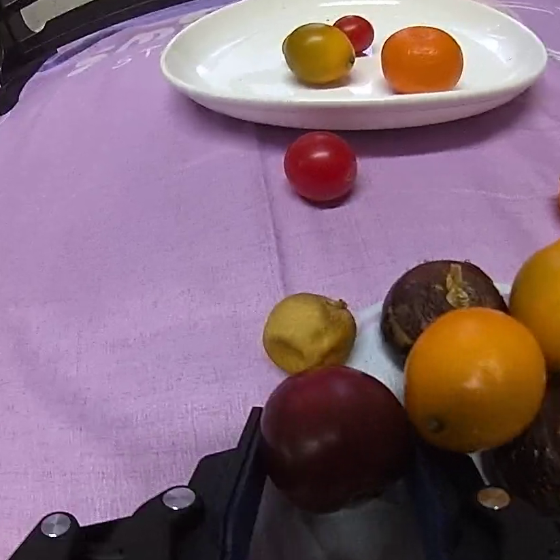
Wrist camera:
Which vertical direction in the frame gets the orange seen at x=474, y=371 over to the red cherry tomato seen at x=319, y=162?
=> Up.
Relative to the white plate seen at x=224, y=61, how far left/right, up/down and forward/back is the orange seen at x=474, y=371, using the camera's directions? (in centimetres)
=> Right by 10.8cm, then down by 19.5cm, then back by 16.8cm.
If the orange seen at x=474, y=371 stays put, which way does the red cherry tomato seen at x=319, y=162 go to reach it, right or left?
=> Right.
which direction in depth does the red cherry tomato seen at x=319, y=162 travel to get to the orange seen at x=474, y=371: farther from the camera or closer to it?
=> Closer.
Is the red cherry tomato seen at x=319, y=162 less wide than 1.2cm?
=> No.
